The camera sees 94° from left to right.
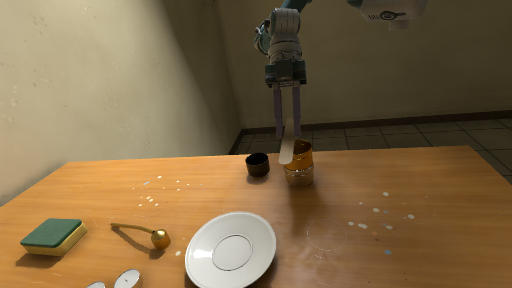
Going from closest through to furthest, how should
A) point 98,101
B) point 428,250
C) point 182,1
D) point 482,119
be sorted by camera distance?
point 428,250 < point 98,101 < point 182,1 < point 482,119

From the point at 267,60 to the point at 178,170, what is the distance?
1.964 metres

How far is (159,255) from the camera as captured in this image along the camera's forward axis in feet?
1.389

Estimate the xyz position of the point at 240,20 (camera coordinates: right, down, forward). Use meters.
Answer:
(-0.144, -1.148, 2.245)

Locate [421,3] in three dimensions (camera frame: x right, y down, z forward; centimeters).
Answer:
(37.5, -31.8, 54.7)

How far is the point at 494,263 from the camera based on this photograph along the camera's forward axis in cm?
31.8

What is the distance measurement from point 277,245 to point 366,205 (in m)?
0.180

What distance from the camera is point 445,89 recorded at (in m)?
2.196

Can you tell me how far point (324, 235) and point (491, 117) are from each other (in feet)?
9.116

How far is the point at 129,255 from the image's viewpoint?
1.426ft

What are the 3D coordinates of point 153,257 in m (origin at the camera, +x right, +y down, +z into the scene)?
(-0.179, 0.198, 0.422)

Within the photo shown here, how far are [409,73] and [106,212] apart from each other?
2512 mm

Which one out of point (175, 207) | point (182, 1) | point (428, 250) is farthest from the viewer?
point (182, 1)

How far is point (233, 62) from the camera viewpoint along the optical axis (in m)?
2.456

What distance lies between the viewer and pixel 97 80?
3.286 ft

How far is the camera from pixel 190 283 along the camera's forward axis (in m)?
0.367

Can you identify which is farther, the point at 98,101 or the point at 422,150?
the point at 98,101

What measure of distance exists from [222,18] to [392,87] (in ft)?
5.664

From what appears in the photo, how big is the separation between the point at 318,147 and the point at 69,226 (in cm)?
209.6

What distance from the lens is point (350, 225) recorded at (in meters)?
0.408

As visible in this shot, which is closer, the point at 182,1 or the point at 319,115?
the point at 182,1

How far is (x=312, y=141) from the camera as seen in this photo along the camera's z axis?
2452 millimetres
